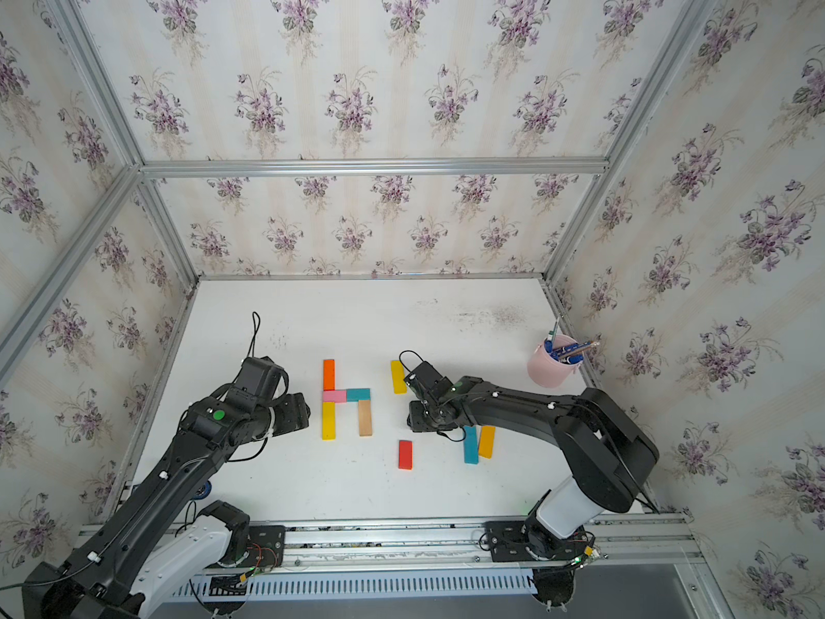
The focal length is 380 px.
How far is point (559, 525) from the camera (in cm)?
61.7
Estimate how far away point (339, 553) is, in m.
0.743
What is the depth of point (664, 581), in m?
0.727
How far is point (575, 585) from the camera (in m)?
0.711
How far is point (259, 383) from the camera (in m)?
0.581
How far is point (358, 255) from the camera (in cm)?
121.1
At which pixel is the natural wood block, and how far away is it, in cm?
(365, 411), 92.5 cm
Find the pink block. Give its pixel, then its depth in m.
(328, 394), 0.963 m
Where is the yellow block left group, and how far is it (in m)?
(329, 409), 0.933 m
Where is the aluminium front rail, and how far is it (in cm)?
(625, 540), 77.2 cm
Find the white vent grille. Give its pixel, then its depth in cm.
(188, 586), 70.3 cm
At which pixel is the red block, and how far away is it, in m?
(405, 447), 0.869 m
